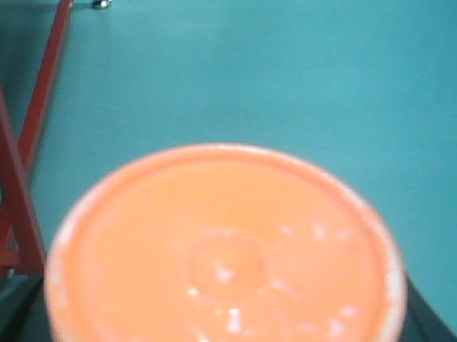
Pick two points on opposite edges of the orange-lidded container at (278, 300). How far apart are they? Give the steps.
Physical size: about 5.0 cm
Endpoints: (46, 300), (405, 300)
Apparent size = 405 - 46 = 359 px
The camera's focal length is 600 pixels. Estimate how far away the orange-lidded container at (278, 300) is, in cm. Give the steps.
Depth = focal length * physical size / apparent size = 600 * 5.0 / 359 = 8.4 cm
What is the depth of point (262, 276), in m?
0.087
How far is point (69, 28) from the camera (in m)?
2.169
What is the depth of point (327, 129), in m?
1.780
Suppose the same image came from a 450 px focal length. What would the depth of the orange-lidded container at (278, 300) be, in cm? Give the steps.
Depth = focal length * physical size / apparent size = 450 * 5.0 / 359 = 6.3 cm
